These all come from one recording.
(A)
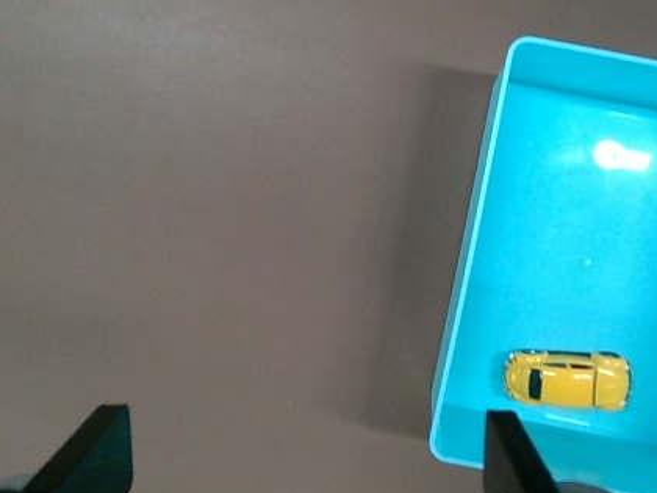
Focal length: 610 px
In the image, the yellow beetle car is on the right.
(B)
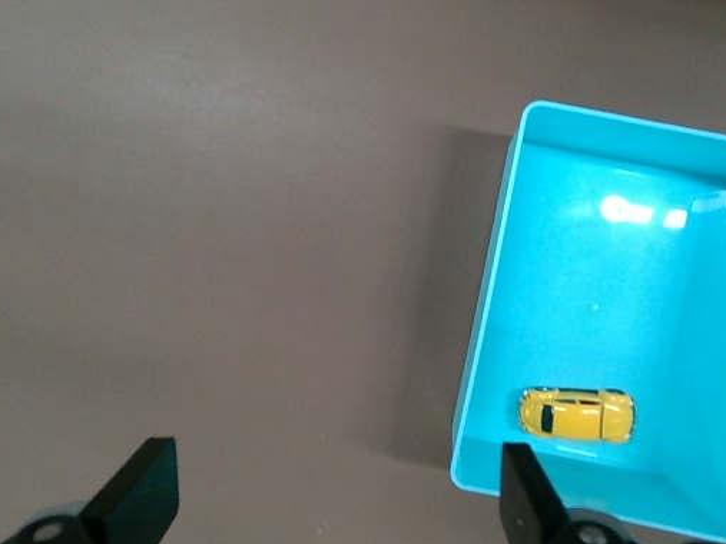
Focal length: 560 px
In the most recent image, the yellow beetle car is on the right.
